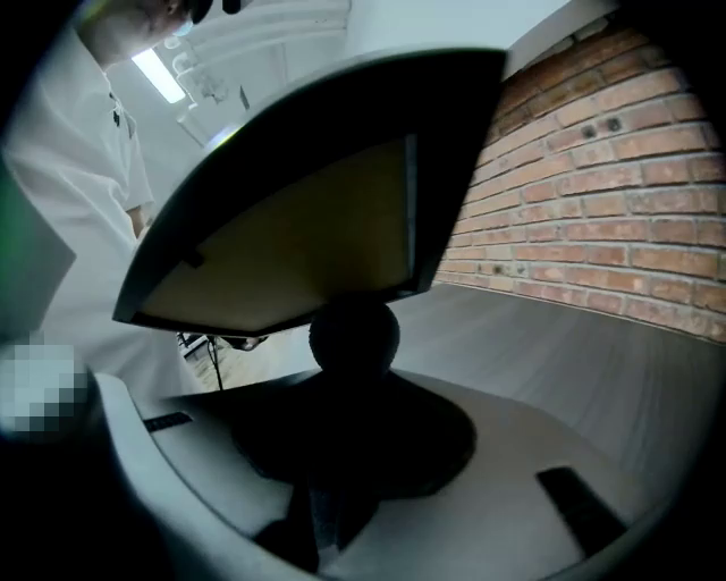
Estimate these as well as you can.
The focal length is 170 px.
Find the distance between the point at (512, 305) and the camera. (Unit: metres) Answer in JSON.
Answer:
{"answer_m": 0.440}
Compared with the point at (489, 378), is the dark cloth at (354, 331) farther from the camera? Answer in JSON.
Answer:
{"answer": false}
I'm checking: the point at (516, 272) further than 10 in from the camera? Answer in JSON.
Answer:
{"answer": true}
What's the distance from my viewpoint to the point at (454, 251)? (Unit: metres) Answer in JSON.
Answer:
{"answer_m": 0.767}
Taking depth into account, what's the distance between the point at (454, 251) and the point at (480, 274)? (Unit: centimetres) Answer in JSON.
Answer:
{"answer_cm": 18.0}
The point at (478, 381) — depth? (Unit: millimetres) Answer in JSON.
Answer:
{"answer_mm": 242}
